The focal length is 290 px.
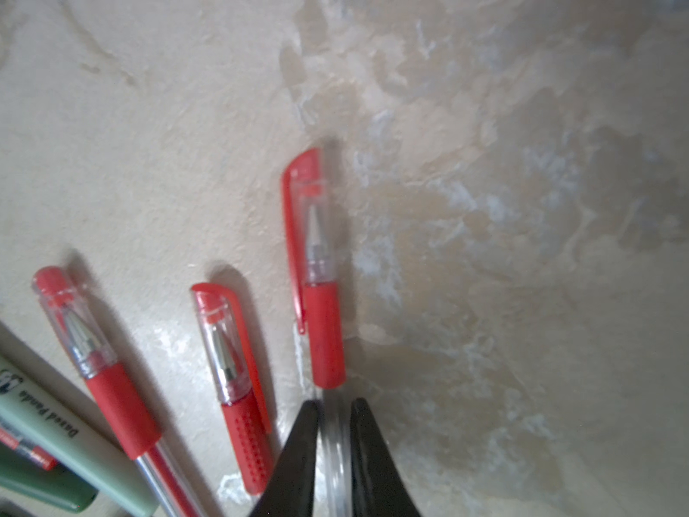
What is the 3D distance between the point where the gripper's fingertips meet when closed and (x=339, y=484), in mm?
22

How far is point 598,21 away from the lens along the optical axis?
0.268ft

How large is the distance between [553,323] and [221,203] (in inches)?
4.32

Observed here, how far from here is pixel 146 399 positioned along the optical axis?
0.341 feet

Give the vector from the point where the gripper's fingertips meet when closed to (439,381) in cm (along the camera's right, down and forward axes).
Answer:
(3.5, -1.2, 0.1)

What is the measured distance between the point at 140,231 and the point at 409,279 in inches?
3.59

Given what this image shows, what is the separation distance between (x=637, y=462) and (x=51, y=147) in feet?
0.70

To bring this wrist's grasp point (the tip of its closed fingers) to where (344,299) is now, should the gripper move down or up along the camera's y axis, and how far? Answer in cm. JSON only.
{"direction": "up", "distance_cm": 3.7}

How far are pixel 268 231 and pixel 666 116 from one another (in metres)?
0.12

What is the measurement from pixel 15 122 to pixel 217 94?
0.238 feet

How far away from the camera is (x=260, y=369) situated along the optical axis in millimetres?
100

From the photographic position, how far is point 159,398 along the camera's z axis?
0.340 ft

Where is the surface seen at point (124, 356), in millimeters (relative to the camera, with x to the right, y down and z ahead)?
(-79, 33, 103)

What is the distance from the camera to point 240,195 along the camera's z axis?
93 mm

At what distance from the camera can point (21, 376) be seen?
10.2 centimetres

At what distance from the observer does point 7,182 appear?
98mm

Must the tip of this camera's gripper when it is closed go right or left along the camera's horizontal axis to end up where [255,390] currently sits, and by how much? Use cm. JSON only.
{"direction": "left", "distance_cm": 2.5}

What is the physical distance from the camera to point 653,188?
0.281ft

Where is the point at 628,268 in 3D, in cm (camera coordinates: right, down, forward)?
(8.3, 0.3, 8.9)

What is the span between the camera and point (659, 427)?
0.09m

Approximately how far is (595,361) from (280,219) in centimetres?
10.6

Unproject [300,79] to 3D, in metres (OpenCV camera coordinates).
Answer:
(-0.014, -0.051, 0.088)
